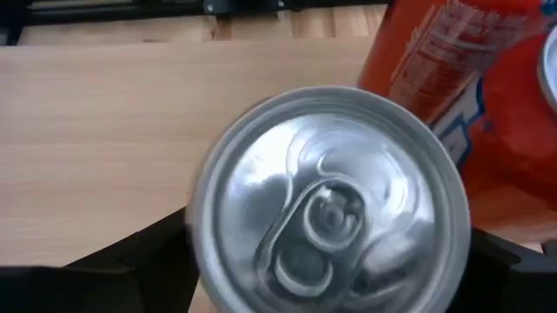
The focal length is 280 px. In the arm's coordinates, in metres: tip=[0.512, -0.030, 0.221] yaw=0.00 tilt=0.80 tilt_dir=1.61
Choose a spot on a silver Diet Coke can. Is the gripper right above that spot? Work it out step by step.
Silver Diet Coke can: at (329, 199)
Going straight down, the gripper lands at: (302, 206)
Error right in the picture ~ 0.004 m
Error up in the picture ~ -0.011 m (measured in the arm's xy plane; from this camera angle, the point appears above the landing spot)
Picture right, in the arm's axes = (cos(yaw), sin(yaw)) = (cos(0.00), sin(0.00)) = (1.000, 0.000)
Picture up, in the arm's axes = (-sin(yaw), cos(yaw)) = (0.000, 1.000)
Move = error right * picture right + error up * picture up = 0.004 * (1.000, 0.000) + (-0.011) * (0.000, 1.000) = (0.004, -0.011) m
Goal = tip + move = (0.512, -0.030) + (0.004, -0.011) = (0.516, -0.041) m
Length of the move = sqrt(0.004**2 + (-0.011)**2) = 0.012 m
Lined up (within 0.02 m)? 0.012 < 0.02, so yes
